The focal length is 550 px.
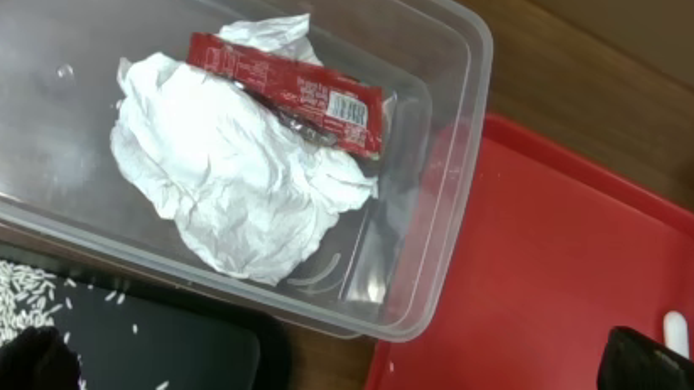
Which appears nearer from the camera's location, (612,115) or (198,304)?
(198,304)

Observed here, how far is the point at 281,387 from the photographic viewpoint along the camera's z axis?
0.332 m

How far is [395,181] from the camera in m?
0.369

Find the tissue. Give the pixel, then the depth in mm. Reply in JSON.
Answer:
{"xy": [227, 169], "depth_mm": 313}

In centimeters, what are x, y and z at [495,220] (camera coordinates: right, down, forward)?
(10.8, 1.8, 40.3)

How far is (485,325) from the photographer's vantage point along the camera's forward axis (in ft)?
1.267

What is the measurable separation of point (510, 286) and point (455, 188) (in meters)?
0.150

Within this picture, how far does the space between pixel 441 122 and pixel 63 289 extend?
0.237m

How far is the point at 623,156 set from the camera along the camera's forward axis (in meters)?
0.463

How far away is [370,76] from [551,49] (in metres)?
0.177

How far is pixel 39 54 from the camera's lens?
0.310 meters

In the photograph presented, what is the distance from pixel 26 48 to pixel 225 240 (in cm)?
16.1

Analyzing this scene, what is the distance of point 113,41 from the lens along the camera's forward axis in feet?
1.067

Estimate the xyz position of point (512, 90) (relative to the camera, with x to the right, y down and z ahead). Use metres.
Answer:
(0.131, -0.083, 0.432)

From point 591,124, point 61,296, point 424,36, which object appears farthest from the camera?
point 591,124

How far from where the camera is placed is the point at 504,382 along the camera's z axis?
1.262ft

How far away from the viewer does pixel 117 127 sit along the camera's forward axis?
0.304 meters

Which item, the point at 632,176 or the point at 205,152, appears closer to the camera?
the point at 205,152
